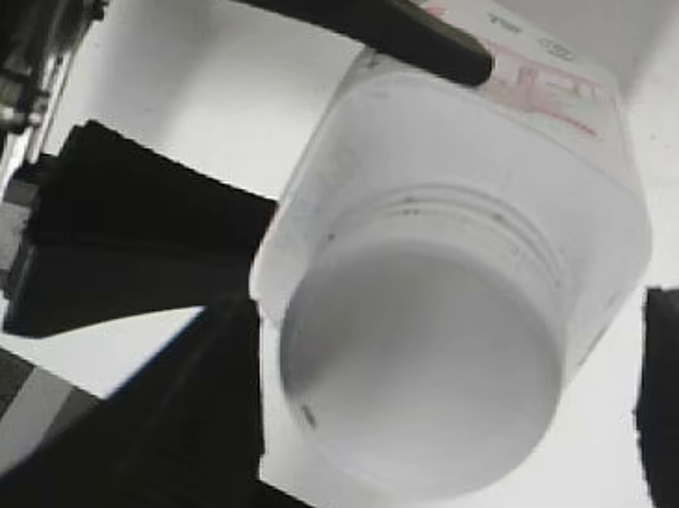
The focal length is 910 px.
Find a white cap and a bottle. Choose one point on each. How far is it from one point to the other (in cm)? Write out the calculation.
White cap: pixel (422, 364), depth ≈ 12.1 cm
Bottle: pixel (453, 249), depth ≈ 11.8 cm
Offset across the image ≈ 1.6 cm
Depth offset = 12.1 - 11.8 = 0.3 cm
Straight-line distance = √(offset across the image² + depth offset²) = √(1.6² + 0.3²) = 1.6 cm
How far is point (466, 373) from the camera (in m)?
0.120
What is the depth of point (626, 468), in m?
0.270
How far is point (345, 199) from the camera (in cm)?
14.1
